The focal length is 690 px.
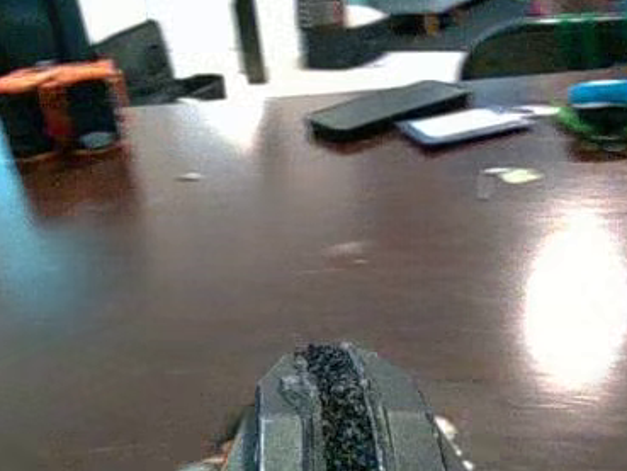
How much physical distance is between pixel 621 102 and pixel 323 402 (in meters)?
0.567

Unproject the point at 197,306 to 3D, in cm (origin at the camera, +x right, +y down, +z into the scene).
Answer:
(-7.2, 4.5, 42.0)

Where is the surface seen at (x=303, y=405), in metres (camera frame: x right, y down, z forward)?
(-0.001, 0.022, 0.087)

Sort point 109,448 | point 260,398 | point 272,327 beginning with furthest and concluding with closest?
point 272,327 → point 109,448 → point 260,398

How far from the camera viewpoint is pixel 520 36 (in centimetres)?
97.8

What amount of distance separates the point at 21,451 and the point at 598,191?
1.342 feet

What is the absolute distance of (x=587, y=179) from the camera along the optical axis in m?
0.526

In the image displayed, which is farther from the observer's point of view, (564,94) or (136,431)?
(564,94)

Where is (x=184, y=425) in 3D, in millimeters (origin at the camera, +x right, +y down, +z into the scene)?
(-61, 90, 318)

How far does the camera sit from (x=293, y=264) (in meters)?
0.459

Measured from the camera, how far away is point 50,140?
0.758 metres

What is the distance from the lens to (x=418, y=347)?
35.5 centimetres

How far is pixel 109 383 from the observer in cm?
35.5

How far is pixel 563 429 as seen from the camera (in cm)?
28.8

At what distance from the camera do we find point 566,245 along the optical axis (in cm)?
43.7

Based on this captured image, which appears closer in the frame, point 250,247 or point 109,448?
point 109,448

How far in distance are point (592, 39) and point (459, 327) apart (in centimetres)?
68.4

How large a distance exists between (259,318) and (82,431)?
0.121 meters

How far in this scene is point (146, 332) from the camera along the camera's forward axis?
399mm

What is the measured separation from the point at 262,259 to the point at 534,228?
0.178m

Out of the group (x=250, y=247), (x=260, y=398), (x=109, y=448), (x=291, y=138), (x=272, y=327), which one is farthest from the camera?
(x=291, y=138)

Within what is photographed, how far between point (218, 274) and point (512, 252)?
187mm

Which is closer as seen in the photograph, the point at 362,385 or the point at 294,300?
the point at 362,385
